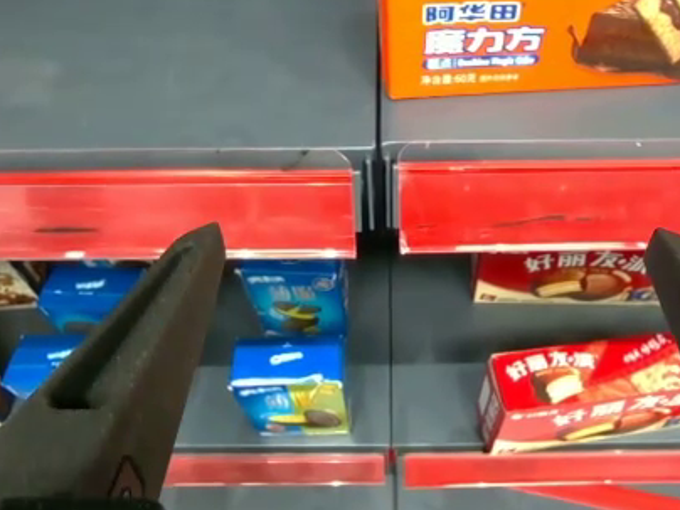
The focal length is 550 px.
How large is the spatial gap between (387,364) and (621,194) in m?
0.422

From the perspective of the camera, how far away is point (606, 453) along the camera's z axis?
20.92 inches

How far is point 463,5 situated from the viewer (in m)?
0.212

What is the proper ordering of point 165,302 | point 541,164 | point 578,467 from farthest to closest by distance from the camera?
1. point 578,467
2. point 541,164
3. point 165,302

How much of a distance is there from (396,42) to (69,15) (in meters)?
0.195

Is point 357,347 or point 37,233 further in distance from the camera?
point 357,347

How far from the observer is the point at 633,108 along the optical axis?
0.231m

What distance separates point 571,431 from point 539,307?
0.157 metres

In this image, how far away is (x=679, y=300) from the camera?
0.104 meters

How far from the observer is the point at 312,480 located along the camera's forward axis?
0.576 metres

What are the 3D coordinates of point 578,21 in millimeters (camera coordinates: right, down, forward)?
(97, -96, 216)

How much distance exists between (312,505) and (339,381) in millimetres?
183

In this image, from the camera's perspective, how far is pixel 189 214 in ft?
0.809

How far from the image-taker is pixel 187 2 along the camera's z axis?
0.313 m

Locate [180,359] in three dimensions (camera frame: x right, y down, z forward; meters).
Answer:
(-0.028, 0.019, 0.101)

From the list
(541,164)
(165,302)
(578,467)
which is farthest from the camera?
(578,467)

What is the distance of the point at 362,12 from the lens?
29.6 centimetres

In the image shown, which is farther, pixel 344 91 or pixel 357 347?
pixel 357 347

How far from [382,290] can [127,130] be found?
1.459 feet

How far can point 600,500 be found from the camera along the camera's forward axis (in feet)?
1.795

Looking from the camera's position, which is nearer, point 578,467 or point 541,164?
point 541,164

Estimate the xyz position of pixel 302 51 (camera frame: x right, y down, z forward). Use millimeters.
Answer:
(-18, -102, 280)

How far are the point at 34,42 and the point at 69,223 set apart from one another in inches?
4.49
